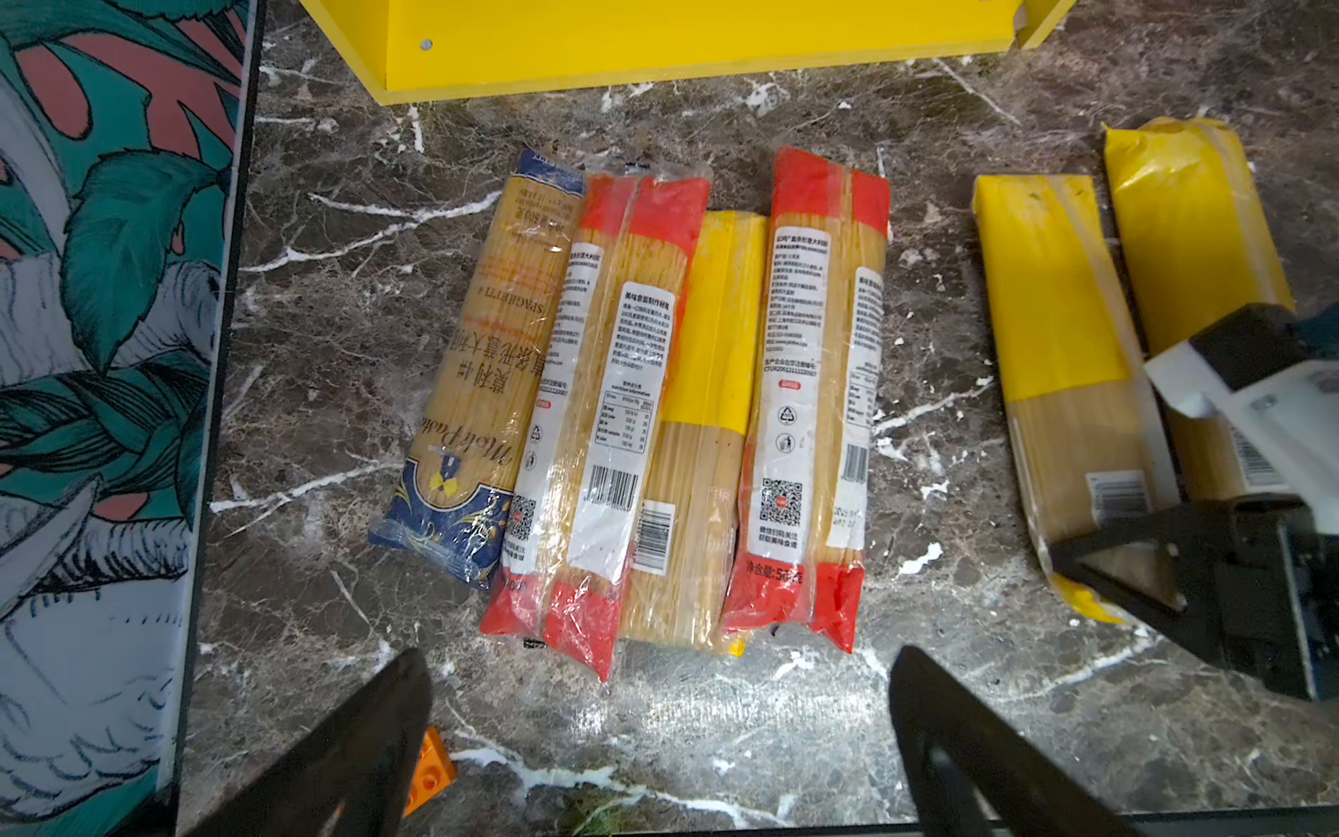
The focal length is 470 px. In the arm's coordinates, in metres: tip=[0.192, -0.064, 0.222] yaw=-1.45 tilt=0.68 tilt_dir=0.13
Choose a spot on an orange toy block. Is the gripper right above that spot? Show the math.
Orange toy block: at (434, 774)
Where the gripper would land: (661, 568)
Error right in the image ≈ -0.135 m
Error up in the image ≈ -0.113 m
Image right, in the arm's axes = (cos(yaw), sin(yaw)) = (cos(-1.45), sin(-1.45)) = (0.121, -0.993)
Image up, in the arm's axes = (-sin(yaw), cos(yaw)) = (0.993, 0.121)
Move = error right × image right + error up × image up = -0.135 × (0.121, -0.993) + (-0.113) × (0.993, 0.121) = (-0.129, 0.120) m
Goal = tip + move = (0.192, -0.064) + (-0.129, 0.120) = (0.063, 0.056) m
Distance to move = √((-0.129)² + 0.120²) = 0.176 m
Lined up (within 0.02 m)? 0.176 ≥ 0.02, so no
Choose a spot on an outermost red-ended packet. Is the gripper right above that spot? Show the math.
Outermost red-ended packet: at (797, 579)
Where the gripper would land: (661, 568)
Error right in the image ≈ 0.075 m
Error up in the image ≈ -0.004 m
Image right, in the arm's axes = (cos(yaw), sin(yaw)) = (cos(-1.45), sin(-1.45)) = (0.121, -0.993)
Image up, in the arm's axes = (-sin(yaw), cos(yaw)) = (0.993, 0.121)
Move = error right × image right + error up × image up = 0.075 × (0.121, -0.993) + (-0.004) × (0.993, 0.121) = (0.005, -0.075) m
Goal = tip + move = (0.192, -0.064) + (0.005, -0.075) = (0.197, -0.139) m
Distance to move = √(0.005² + (-0.075)²) = 0.075 m
Lined up (within 0.02 m)? 0.075 ≥ 0.02, so no
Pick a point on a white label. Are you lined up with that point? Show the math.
White label: at (802, 248)
Where the gripper would land: (661, 568)
Error right in the image ≈ 0.088 m
Error up in the image ≈ 0.181 m
Image right, in the arm's axes = (cos(yaw), sin(yaw)) = (cos(-1.45), sin(-1.45)) = (0.121, -0.993)
Image up, in the arm's axes = (-sin(yaw), cos(yaw)) = (0.993, 0.121)
Move = error right × image right + error up × image up = 0.088 × (0.121, -0.993) + 0.181 × (0.993, 0.121) = (0.190, -0.065) m
Goal = tip + move = (0.192, -0.064) + (0.190, -0.065) = (0.382, -0.129) m
Distance to move = √(0.190² + (-0.065)²) = 0.201 m
Lined up (within 0.02 m)? 0.201 ≥ 0.02, so no
